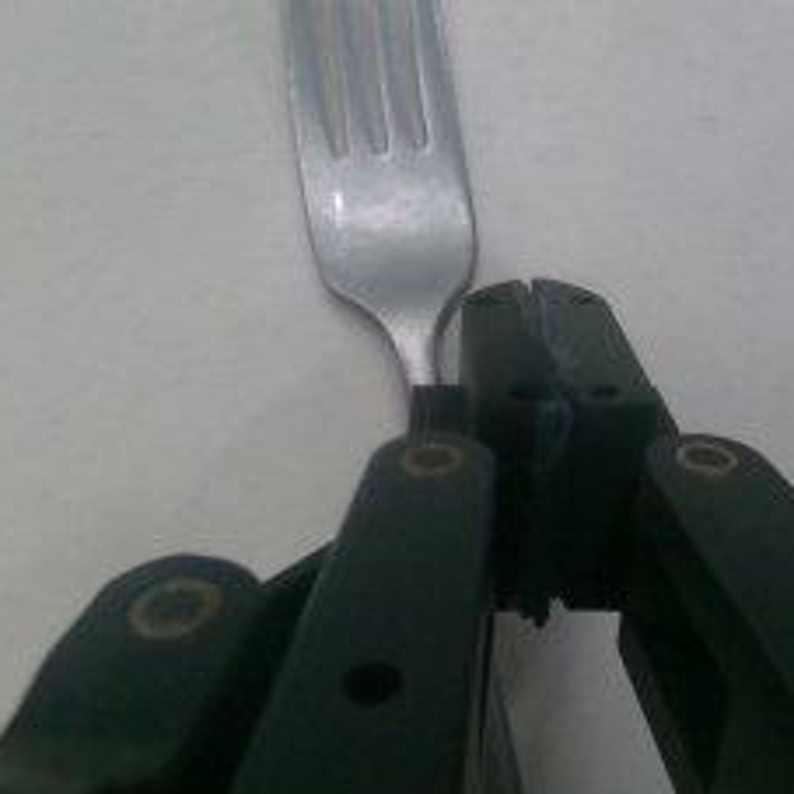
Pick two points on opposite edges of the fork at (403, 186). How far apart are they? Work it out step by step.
Real span ≈ 2.3 cm
Opposite edges: (306, 201), (465, 178)
Span in pixels = √((465 - 306)² + (201 - 178)²) = 161 px
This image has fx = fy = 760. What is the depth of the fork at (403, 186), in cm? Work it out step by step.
Depth = focal length × real span / span in pixels = 760 × 2.3 / 161 = 10.9 cm
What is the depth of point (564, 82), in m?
0.115
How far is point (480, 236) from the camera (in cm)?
11.2
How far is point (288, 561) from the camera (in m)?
0.106
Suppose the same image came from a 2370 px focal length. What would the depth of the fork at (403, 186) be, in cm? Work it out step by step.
Depth = focal length × real span / span in pixels = 2370 × 2.3 / 161 = 33.9 cm
